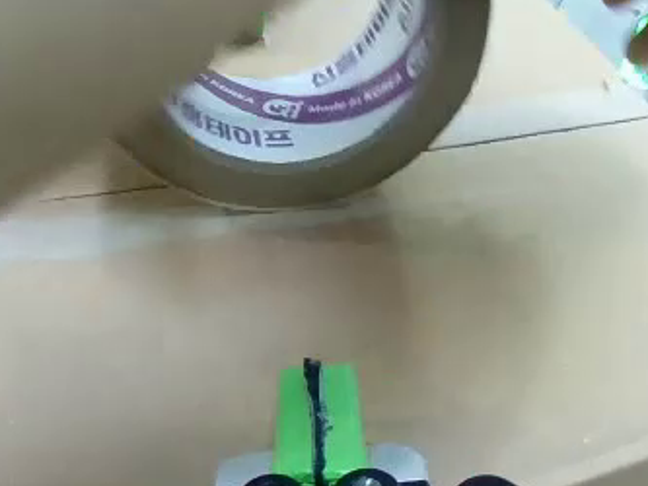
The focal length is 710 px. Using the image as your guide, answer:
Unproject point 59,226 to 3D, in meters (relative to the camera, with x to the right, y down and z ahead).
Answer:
(-0.083, -0.005, 0.211)

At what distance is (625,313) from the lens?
0.199m

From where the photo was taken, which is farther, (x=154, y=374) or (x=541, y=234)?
(x=541, y=234)

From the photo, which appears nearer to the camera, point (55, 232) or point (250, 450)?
point (250, 450)

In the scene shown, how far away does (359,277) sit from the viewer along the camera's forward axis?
0.205m

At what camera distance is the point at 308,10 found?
31.0 centimetres

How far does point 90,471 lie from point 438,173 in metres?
0.145

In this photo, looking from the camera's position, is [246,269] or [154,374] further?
[246,269]

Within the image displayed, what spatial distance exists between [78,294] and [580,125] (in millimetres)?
192

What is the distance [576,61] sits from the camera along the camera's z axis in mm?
288

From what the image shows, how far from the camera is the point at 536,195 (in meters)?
0.231

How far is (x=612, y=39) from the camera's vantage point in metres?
0.696

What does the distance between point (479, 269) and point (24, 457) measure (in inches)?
5.43

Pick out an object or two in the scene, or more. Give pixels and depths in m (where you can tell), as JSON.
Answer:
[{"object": "tape roll", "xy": [316, 111]}, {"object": "shut box", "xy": [220, 337], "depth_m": 0.187}]

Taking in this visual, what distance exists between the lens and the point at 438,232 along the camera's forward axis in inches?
8.56

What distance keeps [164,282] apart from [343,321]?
5.2 cm

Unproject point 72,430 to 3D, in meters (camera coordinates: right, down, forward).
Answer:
(-0.062, 0.048, 0.165)

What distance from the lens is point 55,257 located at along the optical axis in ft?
0.665
